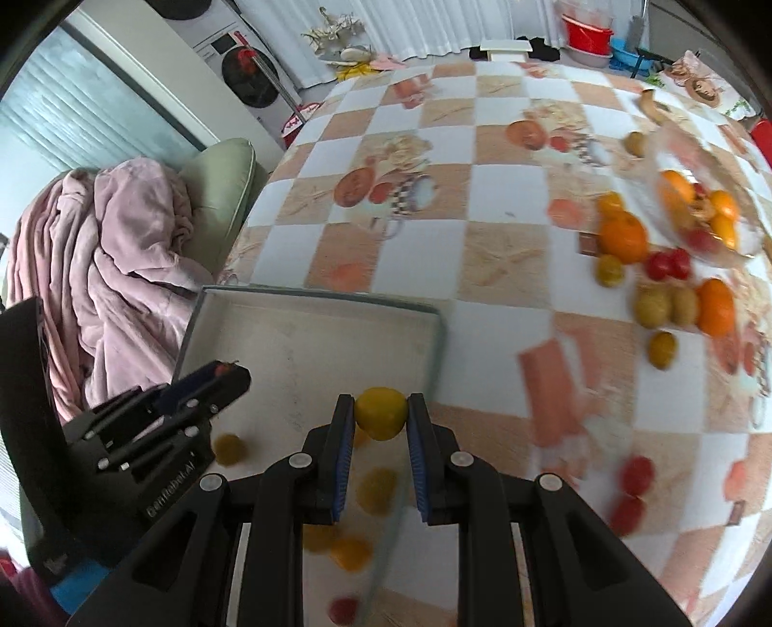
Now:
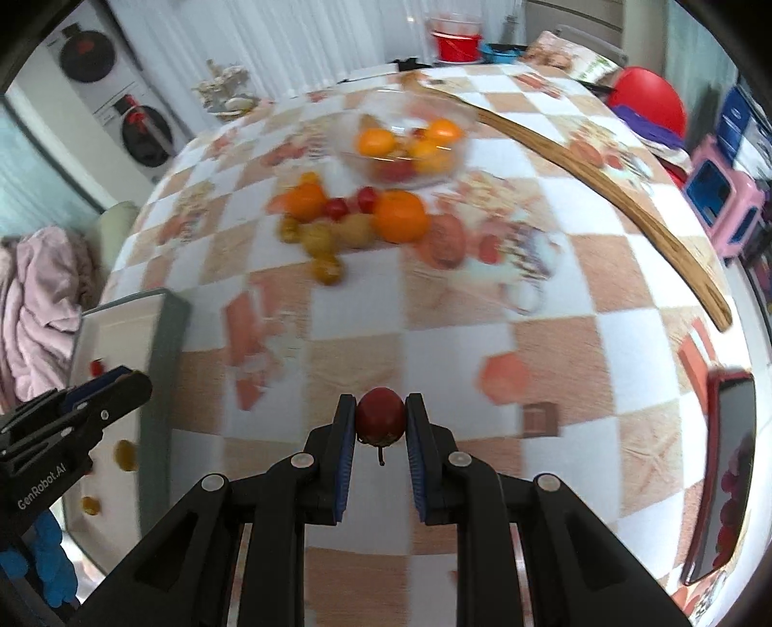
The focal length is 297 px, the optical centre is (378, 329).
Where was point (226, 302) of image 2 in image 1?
[524, 347]
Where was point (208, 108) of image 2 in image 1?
[319, 55]
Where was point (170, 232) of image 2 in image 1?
[361, 191]
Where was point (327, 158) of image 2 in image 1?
[605, 170]
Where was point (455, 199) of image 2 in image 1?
[732, 293]
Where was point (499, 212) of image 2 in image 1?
[754, 319]
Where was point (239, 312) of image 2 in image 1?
[547, 369]
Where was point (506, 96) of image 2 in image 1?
[726, 155]
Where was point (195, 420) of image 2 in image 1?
hidden
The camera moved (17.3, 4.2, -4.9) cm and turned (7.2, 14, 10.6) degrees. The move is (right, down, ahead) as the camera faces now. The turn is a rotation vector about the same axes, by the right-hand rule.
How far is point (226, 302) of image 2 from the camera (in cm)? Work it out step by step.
In image 1: (524, 347)
Lens distortion: too large to triangulate
Depth by eye ~ 22.5 cm
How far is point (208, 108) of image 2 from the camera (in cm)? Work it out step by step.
In image 1: (319, 55)
Lens distortion: too large to triangulate
Depth by eye ~ 140.2 cm
